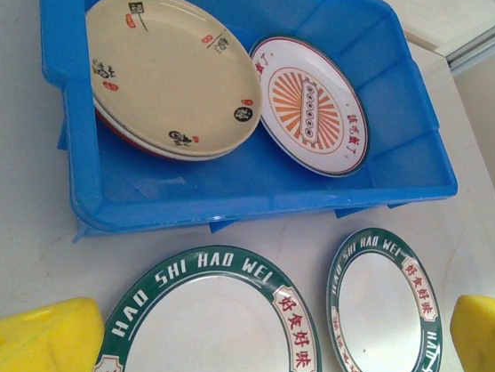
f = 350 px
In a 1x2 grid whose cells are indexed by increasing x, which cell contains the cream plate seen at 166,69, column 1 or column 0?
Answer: column 0
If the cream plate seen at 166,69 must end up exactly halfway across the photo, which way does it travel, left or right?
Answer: right
